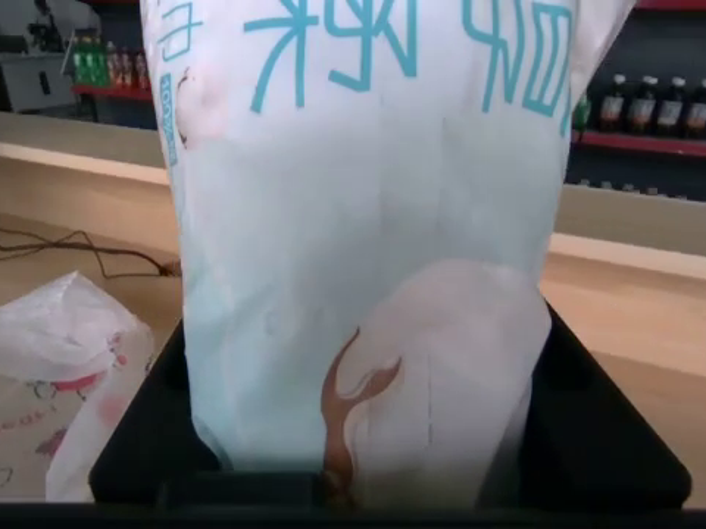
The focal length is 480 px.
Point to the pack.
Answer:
(364, 252)

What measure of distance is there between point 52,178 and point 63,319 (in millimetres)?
318

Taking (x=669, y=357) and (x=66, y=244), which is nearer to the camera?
(x=669, y=357)

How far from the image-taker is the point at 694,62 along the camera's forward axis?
1.603 metres

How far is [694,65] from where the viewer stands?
160.8 centimetres

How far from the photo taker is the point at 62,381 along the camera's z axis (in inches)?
16.18

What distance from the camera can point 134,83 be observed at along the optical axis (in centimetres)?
201.4

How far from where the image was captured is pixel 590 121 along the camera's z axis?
5.353 feet

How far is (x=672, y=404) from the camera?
0.439 metres

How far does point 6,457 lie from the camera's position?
1.127 feet

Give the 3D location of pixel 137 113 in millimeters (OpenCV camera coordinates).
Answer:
(-1044, -726, 2250)

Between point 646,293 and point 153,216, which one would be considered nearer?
point 646,293

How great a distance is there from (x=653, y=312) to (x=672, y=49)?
1571mm

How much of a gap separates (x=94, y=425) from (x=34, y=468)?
67 mm

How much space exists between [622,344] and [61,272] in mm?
637

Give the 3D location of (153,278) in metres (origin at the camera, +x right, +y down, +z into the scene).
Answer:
(-0.256, 0.018, 0.599)

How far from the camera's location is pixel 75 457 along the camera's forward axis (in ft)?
0.974

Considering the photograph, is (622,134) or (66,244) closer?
(66,244)
